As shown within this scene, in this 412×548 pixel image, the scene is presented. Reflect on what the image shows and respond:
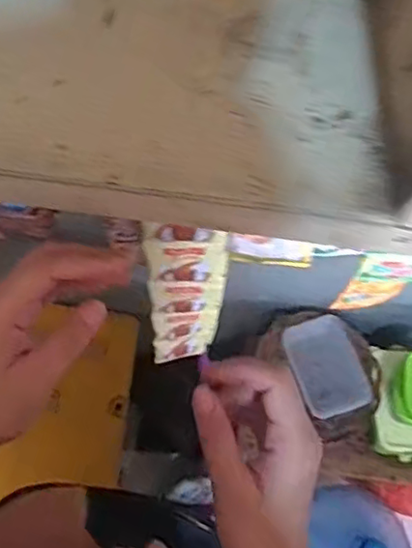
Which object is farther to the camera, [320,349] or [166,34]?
[320,349]

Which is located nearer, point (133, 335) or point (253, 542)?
point (253, 542)

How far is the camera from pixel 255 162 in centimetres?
32.1

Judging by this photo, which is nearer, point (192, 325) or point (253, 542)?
point (253, 542)

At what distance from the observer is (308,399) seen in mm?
1221

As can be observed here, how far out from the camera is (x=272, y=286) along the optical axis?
4.328 feet

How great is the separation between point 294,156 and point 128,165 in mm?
93

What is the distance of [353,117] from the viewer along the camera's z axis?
0.334m

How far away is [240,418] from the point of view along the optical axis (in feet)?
1.320

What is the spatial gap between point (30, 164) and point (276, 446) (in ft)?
0.676

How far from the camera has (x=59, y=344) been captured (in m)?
0.311

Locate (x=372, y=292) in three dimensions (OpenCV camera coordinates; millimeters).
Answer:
(215, 18, 796)

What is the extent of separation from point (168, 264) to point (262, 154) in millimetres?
382

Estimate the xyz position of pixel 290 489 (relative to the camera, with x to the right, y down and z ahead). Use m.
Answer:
(0.044, 0.112, 0.346)

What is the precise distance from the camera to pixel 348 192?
0.323 metres

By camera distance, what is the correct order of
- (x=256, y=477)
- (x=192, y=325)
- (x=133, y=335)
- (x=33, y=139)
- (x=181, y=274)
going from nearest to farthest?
(x=33, y=139) < (x=256, y=477) < (x=181, y=274) < (x=192, y=325) < (x=133, y=335)

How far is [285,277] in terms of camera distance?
1312mm

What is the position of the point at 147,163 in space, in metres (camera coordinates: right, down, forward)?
(-0.032, -0.060, 0.312)

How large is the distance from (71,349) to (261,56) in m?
0.204

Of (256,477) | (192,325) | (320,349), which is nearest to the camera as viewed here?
(256,477)

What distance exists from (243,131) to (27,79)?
0.426 feet

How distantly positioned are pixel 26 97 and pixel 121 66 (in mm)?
60

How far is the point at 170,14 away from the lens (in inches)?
13.67
